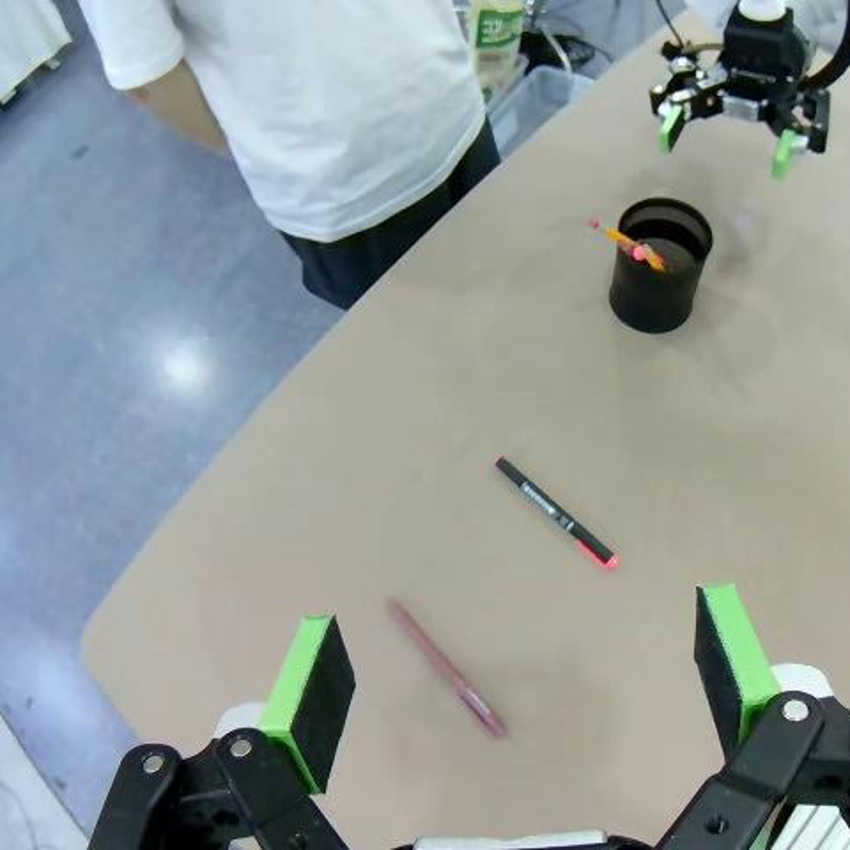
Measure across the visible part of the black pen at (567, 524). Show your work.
True size ≈ 13.5 cm
Edge pixels: (496, 462), (616, 567)
Apparent size = √((616 − 496)² + (567 − 462)²) = 159 px
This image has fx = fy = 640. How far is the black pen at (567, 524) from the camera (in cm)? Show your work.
Depth = focal length × true size / apparent size = 640 × 13.5 / 159 = 54.3 cm
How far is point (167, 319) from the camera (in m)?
1.794
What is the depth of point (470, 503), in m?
0.545
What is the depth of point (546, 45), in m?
2.058
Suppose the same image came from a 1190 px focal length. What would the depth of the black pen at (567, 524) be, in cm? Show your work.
Depth = focal length × true size / apparent size = 1190 × 13.5 / 159 = 101.0 cm
